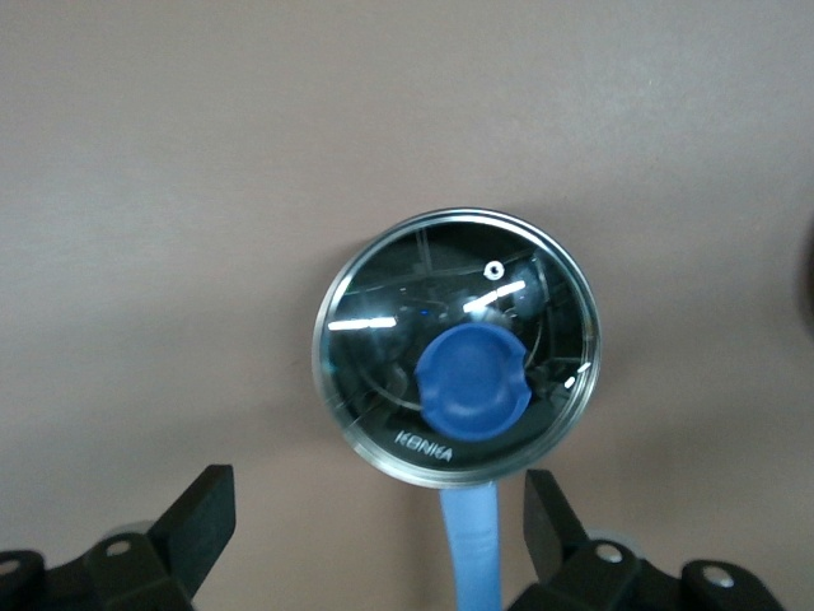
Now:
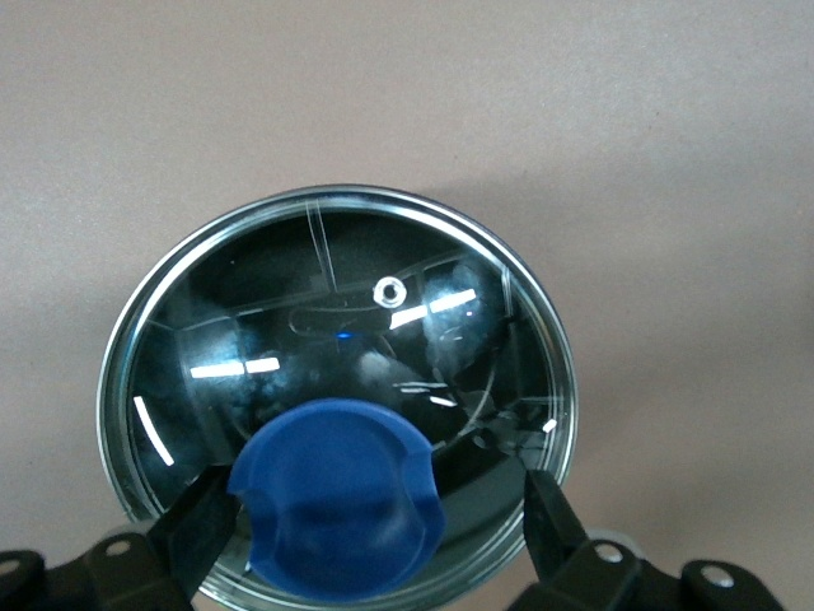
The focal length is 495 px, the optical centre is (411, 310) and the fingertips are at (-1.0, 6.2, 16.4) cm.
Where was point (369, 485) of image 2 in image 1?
[488, 371]
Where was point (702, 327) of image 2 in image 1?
[689, 309]
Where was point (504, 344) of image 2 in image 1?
[544, 319]
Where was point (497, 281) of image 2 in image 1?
[555, 267]
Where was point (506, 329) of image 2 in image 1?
[546, 309]
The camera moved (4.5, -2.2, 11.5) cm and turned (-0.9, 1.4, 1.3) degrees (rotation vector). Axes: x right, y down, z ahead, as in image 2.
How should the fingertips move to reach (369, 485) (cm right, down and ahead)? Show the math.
Match in image 1: (488, 371)
Lens distortion: small
Without the rotation = (488, 371) rotated by (0.9, -1.4, -1.3) degrees = (477, 361)
Shift in y = 361 - 485 = -124 px
Pixels from centre = 361 - 310 = 51 px
Depth = (focal length * move down - pixels from centre * move ahead) / shift = (495 * (-2.2) - 51 * 11.5) / (-124) = (-1089 - 586.5) / (-124) = -1675.5 / (-124) = 13.5 cm
Right of the camera = (x - centre x) * depth / focal length = (369 - 411) * 13.5 / 495 = -1.1 cm
Down from the camera = (y - centre y) * depth / focal length = (485 - 310) * 13.5 / 495 = 4.8 cm
Offset = (right, down, depth) - fingertips = (-1.1, 4.8, 13.5) - (-1.0, 6.2, 16.4) = (-0.1, -1.4, -2.9) cm
Between the fingers? maybe
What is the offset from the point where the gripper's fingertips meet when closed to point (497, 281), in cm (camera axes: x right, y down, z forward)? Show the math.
Match in image 1: (555, 267)
Lens distortion: small
Without the rotation = (555, 267) rotated by (0.9, -1.4, -1.3) degrees = (541, 256)
Shift in x = 541 - 497 = 44 px
Pixels from centre = 541 - 411 = 130 px
Depth = (focal length * move right - pixels from centre * move ahead) / shift = (495 * 4.5 - 130 * 11.5) / 44 = (2227.5 - 1495) / 44 = 732.5 / 44 = 16.6 cm
Right of the camera = (x - centre x) * depth / focal length = (497 - 411) * 16.6 / 495 = 2.9 cm
Down from the camera = (y - centre y) * depth / focal length = (281 - 310) * 16.6 / 495 = -1.0 cm
Offset = (right, down, depth) - fingertips = (2.9, -1.0, 16.6) - (-1.0, 6.2, 16.4) = (3.9, -7.2, 0.2) cm
Between the fingers? no
